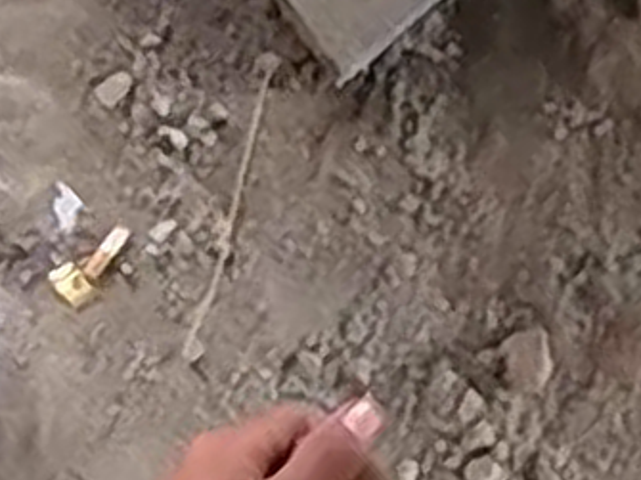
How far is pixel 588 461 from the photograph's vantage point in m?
0.707

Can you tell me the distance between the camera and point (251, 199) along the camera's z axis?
75.4cm

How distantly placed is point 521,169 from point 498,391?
0.366 feet

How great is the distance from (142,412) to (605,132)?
26.8 centimetres

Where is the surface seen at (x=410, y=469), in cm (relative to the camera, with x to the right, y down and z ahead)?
(4.3, 10.9, 70.9)

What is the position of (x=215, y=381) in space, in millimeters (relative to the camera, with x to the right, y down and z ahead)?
(-53, 70, 734)

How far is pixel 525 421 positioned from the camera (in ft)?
2.331

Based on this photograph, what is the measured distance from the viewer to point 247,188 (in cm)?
75.7

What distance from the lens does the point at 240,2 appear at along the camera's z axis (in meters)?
0.789

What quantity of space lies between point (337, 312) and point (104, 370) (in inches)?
4.73

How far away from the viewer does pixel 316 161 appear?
2.485ft

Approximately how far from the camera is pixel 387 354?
72.8 cm

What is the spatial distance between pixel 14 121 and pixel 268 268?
0.157m

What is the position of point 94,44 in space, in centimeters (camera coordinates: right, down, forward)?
(-12.2, -10.5, 78.2)

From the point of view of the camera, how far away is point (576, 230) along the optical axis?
0.724 meters

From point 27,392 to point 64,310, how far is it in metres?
0.046

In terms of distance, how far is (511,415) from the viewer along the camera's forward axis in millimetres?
711

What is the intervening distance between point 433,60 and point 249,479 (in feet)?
0.999
